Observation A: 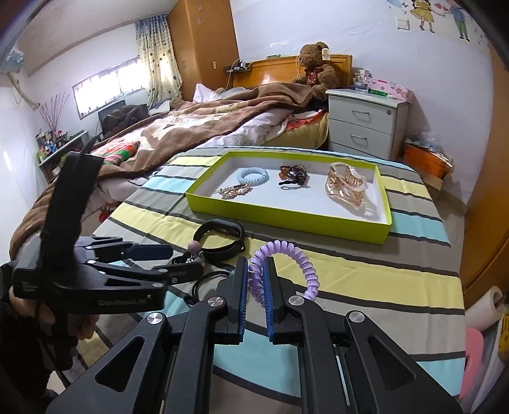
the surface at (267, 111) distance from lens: 84.3 centimetres
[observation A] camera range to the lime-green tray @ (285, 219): 22.6 centimetres
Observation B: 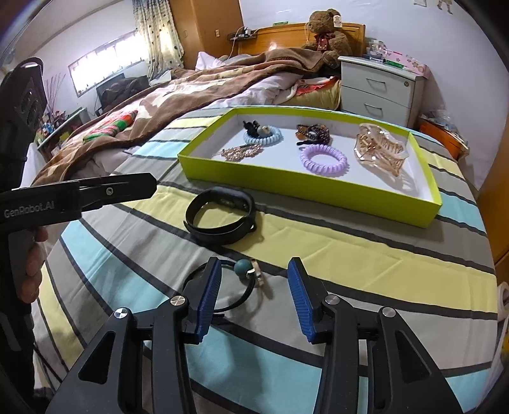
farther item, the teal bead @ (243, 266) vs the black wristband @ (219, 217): the black wristband
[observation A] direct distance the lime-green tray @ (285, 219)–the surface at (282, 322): 16.4 centimetres
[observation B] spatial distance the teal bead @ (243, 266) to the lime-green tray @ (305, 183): 8.5 centimetres
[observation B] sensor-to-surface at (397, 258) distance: 12.3 centimetres
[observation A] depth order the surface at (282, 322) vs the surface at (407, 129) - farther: the surface at (407, 129)
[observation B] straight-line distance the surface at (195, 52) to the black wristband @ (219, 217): 239.8 centimetres
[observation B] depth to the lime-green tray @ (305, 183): 15.9 centimetres
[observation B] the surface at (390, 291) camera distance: 10.8 centimetres
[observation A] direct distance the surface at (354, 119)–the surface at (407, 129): 46.8 centimetres
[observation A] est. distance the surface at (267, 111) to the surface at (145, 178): 62.2 centimetres
